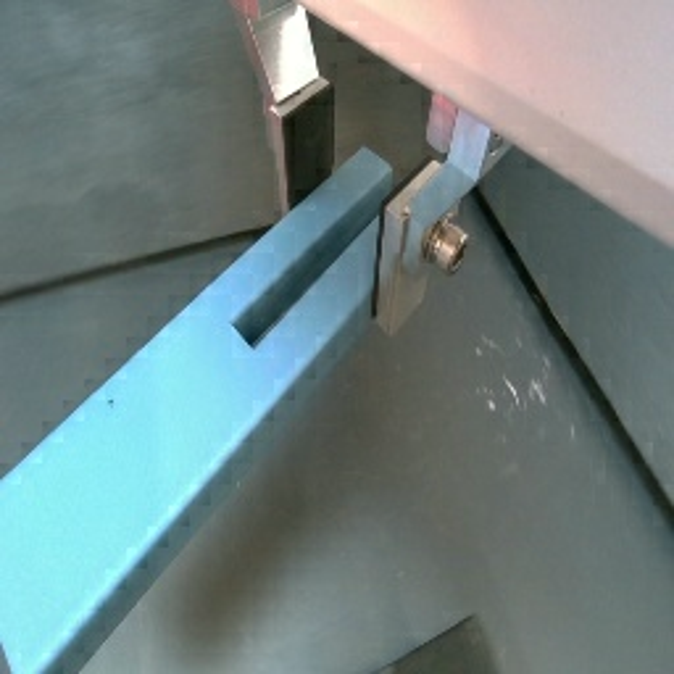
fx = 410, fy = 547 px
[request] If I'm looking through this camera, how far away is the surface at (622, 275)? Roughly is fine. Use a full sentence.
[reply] Looking through the camera, the surface at (622, 275) is about 0.23 m away.
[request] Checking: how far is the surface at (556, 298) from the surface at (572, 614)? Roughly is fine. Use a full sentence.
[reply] The estimated distance from the surface at (572, 614) to the surface at (556, 298) is 0.13 m.
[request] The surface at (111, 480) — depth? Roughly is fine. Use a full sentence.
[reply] By my estimate, the surface at (111, 480) is 0.10 m from the camera.
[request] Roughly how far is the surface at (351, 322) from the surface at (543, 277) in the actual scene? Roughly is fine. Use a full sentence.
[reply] The distance of the surface at (351, 322) from the surface at (543, 277) is about 0.18 m.
